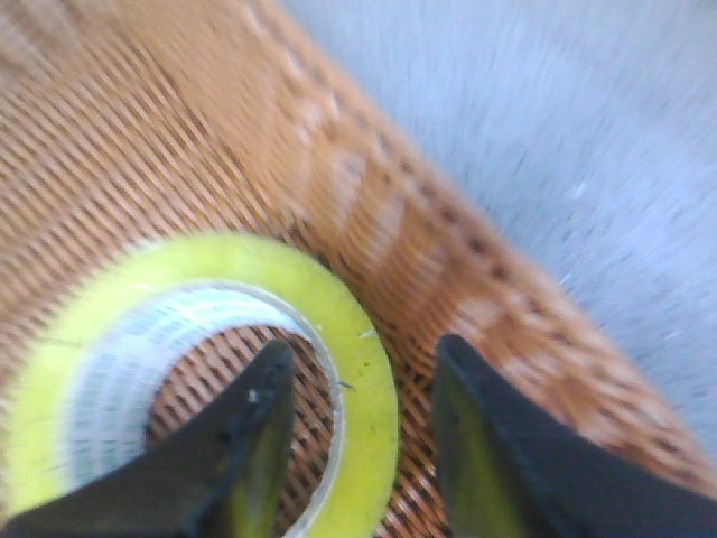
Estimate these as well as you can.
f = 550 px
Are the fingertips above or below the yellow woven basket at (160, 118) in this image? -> below
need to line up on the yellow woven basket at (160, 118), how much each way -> 0.082 m to the left, 0.040 m up
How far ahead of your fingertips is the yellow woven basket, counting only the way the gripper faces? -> approx. 0.144 m
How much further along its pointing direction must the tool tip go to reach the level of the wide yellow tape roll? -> approx. 0.041 m
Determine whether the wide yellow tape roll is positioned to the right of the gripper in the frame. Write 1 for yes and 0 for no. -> 0
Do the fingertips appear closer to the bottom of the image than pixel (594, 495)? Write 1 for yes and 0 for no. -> 0
